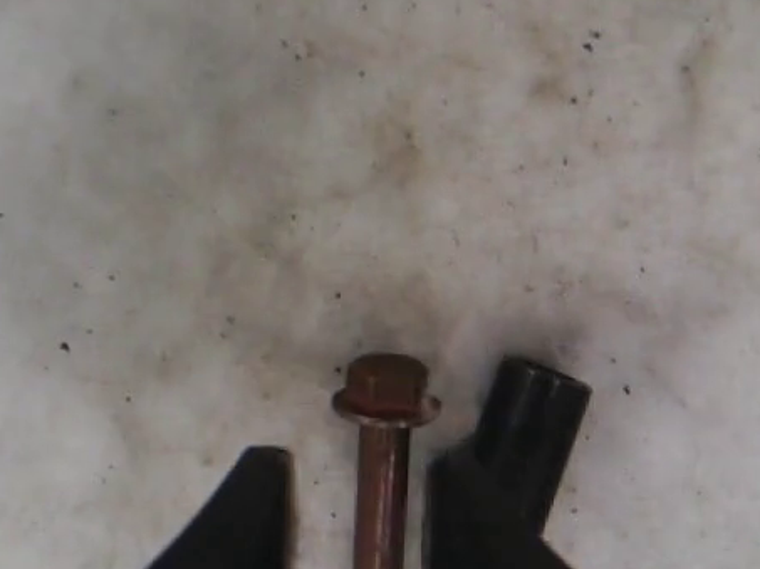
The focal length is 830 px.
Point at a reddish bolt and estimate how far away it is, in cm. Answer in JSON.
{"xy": [381, 542], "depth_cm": 15.9}
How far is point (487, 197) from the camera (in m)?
0.16
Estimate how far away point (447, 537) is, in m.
0.10
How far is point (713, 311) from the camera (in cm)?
17.2
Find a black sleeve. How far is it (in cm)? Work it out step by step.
Pixel: (536, 418)
Opposite edges: (480, 418), (566, 461)
Size in the image = √((566 - 480)² + (461 - 418)²) = 96 px
Physical size ≈ 1.7 cm
Distance from the camera = focal length × physical size / size in the image = 830 × 1.7 / 96 = 14.7 cm
